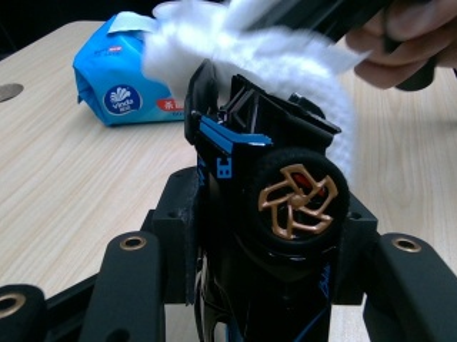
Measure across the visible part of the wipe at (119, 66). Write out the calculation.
Actual span ≈ 10.1 cm
Edge pixels: (105, 24), (137, 121)
Span in pixels = √((137 − 105)² + (121 − 24)²) = 102 px
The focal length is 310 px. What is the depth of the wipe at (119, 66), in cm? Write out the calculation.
Distance from the camera = focal length × actual span ÷ span in pixels = 310 × 10.1 ÷ 102 = 30.7 cm
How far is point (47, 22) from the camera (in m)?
1.158
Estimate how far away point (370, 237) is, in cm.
7.4
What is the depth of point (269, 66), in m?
0.087
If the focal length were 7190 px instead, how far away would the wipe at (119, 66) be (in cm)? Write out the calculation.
Distance from the camera = focal length × actual span ÷ span in pixels = 7190 × 10.1 ÷ 102 = 712.0 cm
